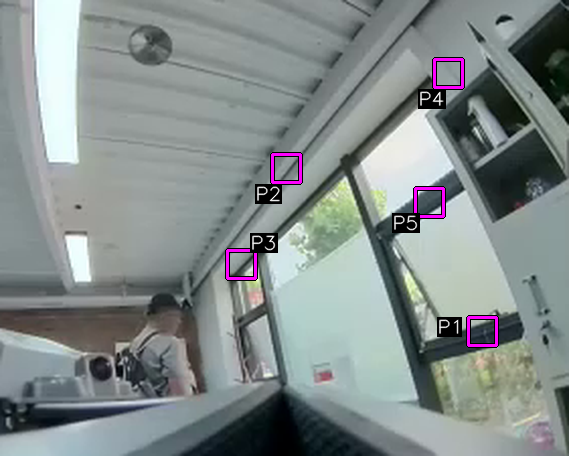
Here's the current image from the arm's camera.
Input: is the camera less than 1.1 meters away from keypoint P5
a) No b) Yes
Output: a
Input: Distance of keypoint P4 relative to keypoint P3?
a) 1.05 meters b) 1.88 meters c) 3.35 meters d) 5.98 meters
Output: c
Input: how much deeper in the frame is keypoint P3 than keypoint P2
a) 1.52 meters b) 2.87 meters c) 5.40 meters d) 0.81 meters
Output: a
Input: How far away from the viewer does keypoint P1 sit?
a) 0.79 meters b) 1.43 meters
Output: b
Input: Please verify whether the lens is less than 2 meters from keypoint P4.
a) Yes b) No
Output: a
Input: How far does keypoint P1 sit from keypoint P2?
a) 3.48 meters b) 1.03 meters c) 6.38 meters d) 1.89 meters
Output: d
